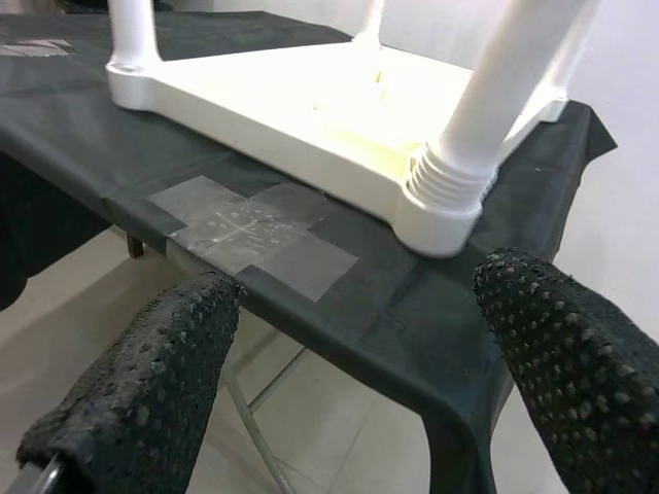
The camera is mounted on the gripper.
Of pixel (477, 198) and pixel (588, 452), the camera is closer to pixel (588, 452).
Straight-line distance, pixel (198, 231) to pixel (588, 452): 23.7cm.
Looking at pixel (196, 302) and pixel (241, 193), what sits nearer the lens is pixel (196, 302).
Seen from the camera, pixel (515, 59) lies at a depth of 20.4cm.
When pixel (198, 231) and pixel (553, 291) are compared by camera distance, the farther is pixel (198, 231).
